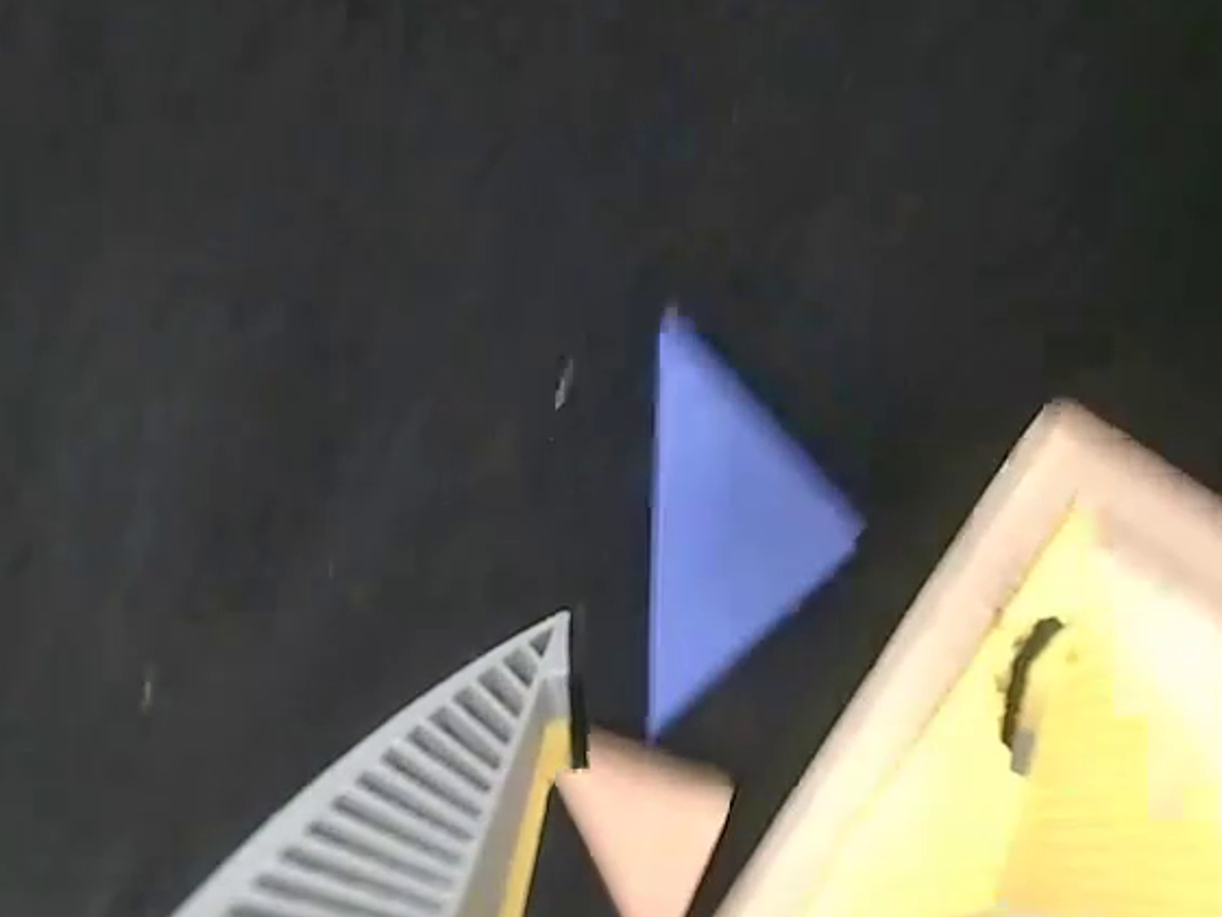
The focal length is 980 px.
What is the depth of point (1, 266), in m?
0.16
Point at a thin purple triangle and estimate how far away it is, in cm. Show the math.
Location: (726, 521)
Edge pixels: (649, 521), (863, 525)
Size in the image = sqrt((863 - 649)**2 + (525 - 521)**2) = 214 px
Physical size ~ 3.9 cm
Depth = focal length * physical size / size in the image = 980 * 3.9 / 214 = 17.9 cm
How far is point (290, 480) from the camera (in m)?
0.17
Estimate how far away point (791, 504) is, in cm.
17.6
